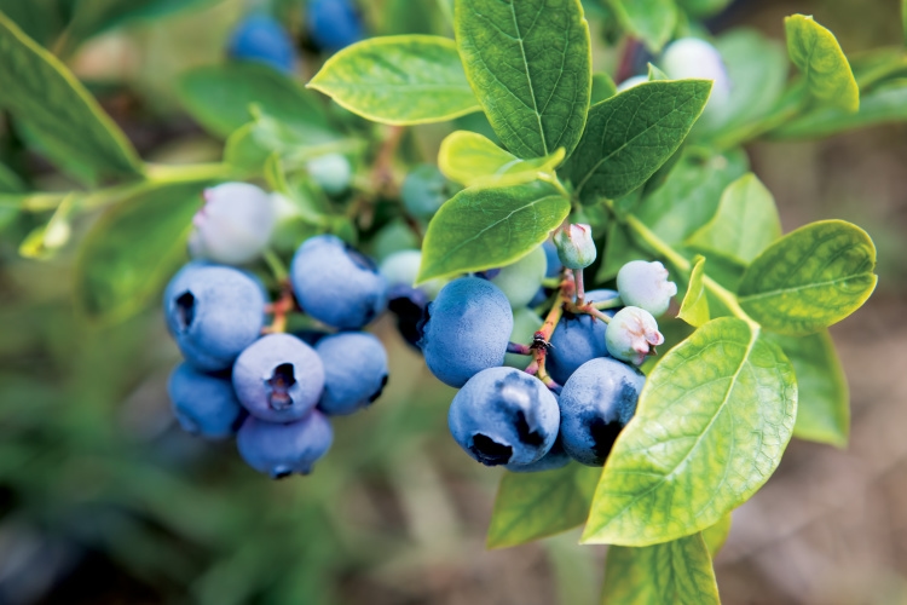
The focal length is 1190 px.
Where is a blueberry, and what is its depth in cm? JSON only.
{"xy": [504, 418], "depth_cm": 15.9}
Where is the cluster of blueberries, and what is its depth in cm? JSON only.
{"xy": [263, 355], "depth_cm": 18.7}
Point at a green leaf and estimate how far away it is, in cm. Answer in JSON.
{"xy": [697, 438], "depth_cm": 15.9}
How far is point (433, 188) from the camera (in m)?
0.213
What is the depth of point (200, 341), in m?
0.188
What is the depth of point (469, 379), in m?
0.167
